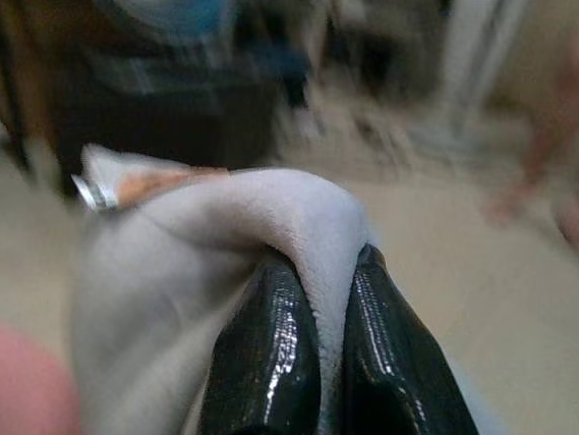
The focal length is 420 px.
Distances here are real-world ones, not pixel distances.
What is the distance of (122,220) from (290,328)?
0.293 feet

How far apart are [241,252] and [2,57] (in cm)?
102.4

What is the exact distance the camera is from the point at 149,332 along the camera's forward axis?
0.347 feet

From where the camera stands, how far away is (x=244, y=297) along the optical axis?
70 mm

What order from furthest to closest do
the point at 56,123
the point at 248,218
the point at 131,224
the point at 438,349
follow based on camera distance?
the point at 56,123, the point at 131,224, the point at 248,218, the point at 438,349

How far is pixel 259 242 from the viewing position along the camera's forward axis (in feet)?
0.288

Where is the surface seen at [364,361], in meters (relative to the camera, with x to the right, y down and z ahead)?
(0.011, 0.021, 0.061)

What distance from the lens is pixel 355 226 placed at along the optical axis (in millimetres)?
84

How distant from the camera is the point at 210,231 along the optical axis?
105mm

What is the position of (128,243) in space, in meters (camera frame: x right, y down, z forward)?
(-0.048, 0.008, 0.123)

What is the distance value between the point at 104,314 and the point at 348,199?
0.078 m

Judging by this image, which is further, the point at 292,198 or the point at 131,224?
the point at 131,224

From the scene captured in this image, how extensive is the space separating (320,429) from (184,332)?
4.6cm

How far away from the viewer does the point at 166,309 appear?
105 millimetres

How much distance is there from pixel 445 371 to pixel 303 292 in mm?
24

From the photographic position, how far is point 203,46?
3.257 feet

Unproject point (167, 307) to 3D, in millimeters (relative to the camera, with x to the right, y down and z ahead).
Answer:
(-31, 23, 105)

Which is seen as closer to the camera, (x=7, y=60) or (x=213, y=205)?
(x=213, y=205)

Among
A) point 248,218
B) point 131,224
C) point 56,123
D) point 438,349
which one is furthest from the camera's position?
point 56,123

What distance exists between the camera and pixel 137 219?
0.127 meters

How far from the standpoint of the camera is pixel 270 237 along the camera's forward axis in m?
0.081

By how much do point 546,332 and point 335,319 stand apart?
3.227 feet

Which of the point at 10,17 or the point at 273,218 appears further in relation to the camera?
the point at 10,17
